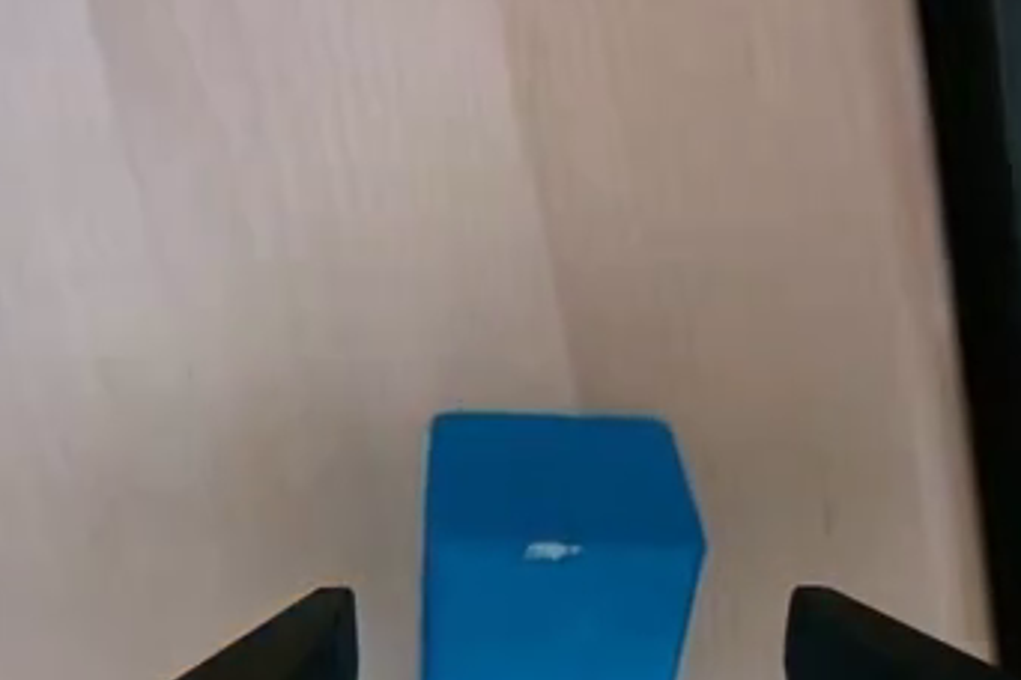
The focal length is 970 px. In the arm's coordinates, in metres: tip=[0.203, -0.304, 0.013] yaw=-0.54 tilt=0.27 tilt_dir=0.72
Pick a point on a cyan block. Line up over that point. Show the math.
Cyan block: at (565, 547)
Going straight down, the gripper lands at: (553, 627)
Error right in the image: about 0.001 m
Error up in the image: about 0.010 m
Image right, in the arm's axes = (cos(yaw), sin(yaw)) = (cos(-0.54), sin(-0.54)) = (0.858, -0.514)
Image up, in the arm's axes = (-sin(yaw), cos(yaw)) = (0.514, 0.858)
Move = error right * image right + error up * image up = 0.001 * (0.858, -0.514) + 0.010 * (0.514, 0.858) = (0.006, 0.008) m
Target = tip + move = (0.203, -0.304) + (0.006, 0.008) = (0.209, -0.296) m
Distance to move = sqrt(0.006^2 + 0.008^2) = 0.010 m
Lined up to begin with (within 0.02 m)? 0.010 < 0.02, so yes
